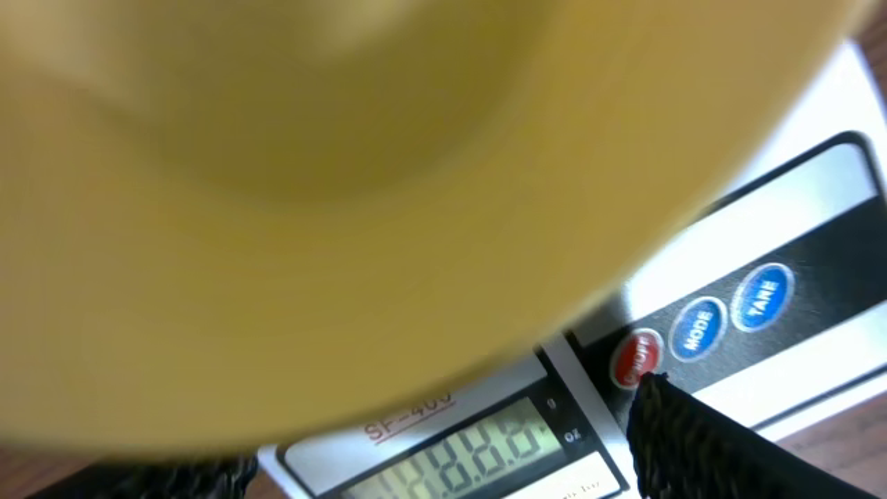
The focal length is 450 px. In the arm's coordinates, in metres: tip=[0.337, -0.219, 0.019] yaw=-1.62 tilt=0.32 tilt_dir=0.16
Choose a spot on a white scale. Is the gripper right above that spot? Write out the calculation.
White scale: at (516, 437)
Going straight down, the gripper lands at: (444, 394)
Error right in the image ≈ 0.017 m
Error up in the image ≈ -0.010 m
Image right, in the arm's axes = (cos(yaw), sin(yaw)) = (cos(-1.62), sin(-1.62)) = (-0.049, -0.999)
Image up, in the arm's axes = (-sin(yaw), cos(yaw)) = (0.999, -0.049)
Move = error right · image right + error up · image up = 0.017 · (-0.049, -0.999) + (-0.010) · (0.999, -0.049) = (-0.011, -0.016) m
Goal = tip + move = (0.337, -0.219) + (-0.011, -0.016) = (0.326, -0.235) m
Distance to move = √((-0.011)² + (-0.016)²) = 0.019 m
Lined up (within 0.02 m)? 0.019 < 0.02, so yes
